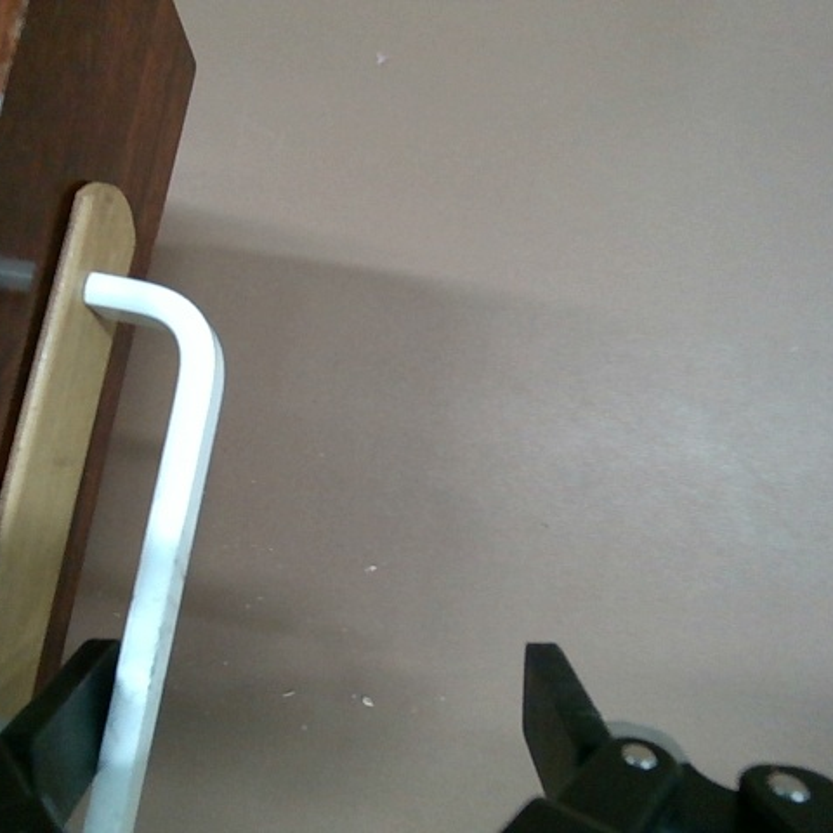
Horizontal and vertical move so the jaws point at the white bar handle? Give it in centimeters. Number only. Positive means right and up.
[-4.0, 9.0]

